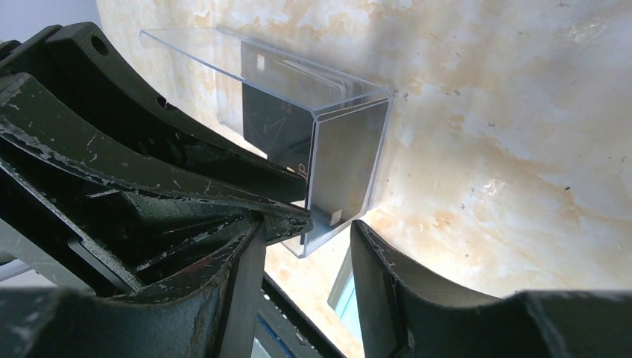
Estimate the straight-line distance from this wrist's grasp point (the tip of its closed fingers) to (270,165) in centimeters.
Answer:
3.8

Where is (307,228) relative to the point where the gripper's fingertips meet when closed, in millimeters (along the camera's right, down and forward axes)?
(0, 2, 7)

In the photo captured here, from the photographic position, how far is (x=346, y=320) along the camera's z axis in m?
0.288

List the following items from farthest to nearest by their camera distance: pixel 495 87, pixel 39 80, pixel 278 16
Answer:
pixel 278 16, pixel 495 87, pixel 39 80

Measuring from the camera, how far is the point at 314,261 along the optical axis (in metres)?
0.301

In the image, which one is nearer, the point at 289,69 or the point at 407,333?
the point at 407,333

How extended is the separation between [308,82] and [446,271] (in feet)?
0.477

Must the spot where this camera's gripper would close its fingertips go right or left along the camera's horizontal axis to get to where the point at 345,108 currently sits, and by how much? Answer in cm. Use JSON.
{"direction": "right", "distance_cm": 1.9}

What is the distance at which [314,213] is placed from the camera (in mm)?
178

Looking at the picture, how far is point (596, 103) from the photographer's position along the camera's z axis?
0.395 feet

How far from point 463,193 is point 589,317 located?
0.149 metres

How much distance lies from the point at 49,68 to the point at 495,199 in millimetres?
199

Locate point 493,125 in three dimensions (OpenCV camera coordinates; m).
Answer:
(0.083, -0.026, 0.150)

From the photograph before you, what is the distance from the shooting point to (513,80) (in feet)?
0.450

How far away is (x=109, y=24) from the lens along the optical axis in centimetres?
47.9

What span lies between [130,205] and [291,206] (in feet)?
0.213

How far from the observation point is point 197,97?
355 millimetres

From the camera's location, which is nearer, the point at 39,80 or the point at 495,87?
the point at 39,80

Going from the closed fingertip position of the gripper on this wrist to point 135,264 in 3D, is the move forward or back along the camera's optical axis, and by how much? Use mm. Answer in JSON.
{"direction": "back", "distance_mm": 21}

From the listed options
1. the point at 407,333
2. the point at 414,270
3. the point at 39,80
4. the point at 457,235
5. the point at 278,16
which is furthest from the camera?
the point at 278,16

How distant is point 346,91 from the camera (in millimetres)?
190

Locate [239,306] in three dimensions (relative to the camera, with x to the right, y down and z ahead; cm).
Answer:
(-2.3, 3.7, 9.5)

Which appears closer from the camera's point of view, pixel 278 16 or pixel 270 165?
pixel 270 165

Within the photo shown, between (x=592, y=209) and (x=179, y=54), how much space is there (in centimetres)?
37.4

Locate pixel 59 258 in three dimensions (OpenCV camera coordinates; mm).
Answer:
(-89, 27, 110)

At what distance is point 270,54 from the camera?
0.246 m

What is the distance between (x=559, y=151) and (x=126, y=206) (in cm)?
17.6
